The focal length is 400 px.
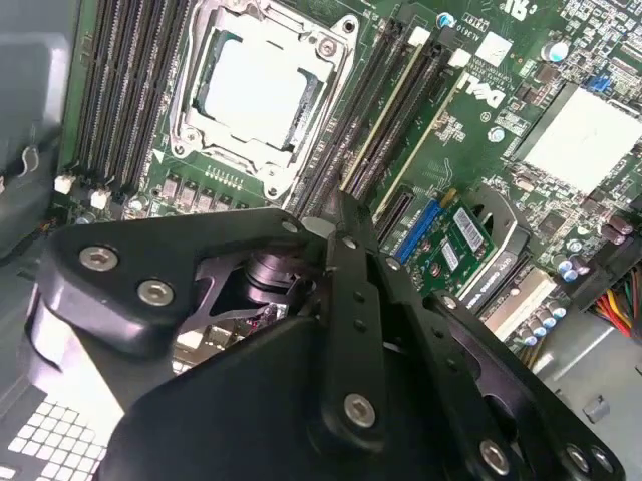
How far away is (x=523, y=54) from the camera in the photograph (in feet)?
0.62

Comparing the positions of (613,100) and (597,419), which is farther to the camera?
(597,419)

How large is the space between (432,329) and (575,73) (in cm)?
17.1

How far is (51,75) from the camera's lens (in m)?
0.20

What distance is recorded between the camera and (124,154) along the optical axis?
0.719ft

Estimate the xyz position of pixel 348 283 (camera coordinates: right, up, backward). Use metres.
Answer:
(0.007, -0.011, -0.098)

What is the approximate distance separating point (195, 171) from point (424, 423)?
0.19m

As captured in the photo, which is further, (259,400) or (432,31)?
(432,31)

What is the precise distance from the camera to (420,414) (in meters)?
0.08

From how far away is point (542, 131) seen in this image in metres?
0.20

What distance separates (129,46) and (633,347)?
0.31 m

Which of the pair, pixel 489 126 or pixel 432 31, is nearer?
pixel 432 31

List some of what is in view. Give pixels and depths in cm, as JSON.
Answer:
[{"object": "socket", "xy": [263, 91], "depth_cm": 19.6}]

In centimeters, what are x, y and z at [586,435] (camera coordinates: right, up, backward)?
(5.8, -4.3, -8.6)

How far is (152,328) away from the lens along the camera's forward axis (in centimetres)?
6.6

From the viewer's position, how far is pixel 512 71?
0.19m

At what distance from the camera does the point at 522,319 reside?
0.25m

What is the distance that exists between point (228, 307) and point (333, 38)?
0.468ft
